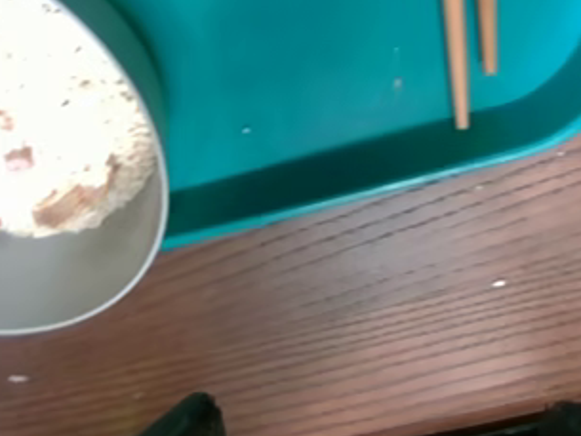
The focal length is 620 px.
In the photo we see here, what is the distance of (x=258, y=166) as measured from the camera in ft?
0.720

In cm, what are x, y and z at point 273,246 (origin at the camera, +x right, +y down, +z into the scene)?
(-0.6, 1.1, 24.2)

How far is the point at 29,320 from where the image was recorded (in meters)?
0.208

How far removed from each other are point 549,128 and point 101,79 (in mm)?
140

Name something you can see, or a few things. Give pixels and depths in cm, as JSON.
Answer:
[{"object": "teal tray", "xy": [326, 35], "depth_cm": 19.2}, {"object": "bare wood table", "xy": [439, 301], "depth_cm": 25.1}]

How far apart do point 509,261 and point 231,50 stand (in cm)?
13.2

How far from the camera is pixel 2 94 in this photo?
0.195 meters

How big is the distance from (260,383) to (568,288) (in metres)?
0.141

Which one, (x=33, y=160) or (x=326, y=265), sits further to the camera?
(x=326, y=265)

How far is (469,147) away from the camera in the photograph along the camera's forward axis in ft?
0.646

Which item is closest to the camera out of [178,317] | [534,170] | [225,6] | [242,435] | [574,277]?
[225,6]

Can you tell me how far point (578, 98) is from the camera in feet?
0.608

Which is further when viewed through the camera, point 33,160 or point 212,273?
point 212,273

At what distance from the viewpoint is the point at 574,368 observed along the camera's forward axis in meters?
0.265

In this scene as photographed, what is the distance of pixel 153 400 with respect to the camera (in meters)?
0.293

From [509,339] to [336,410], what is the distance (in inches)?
3.43

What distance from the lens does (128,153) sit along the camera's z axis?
8.15 inches

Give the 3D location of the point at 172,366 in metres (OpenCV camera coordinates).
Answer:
(-0.050, 0.065, 0.281)
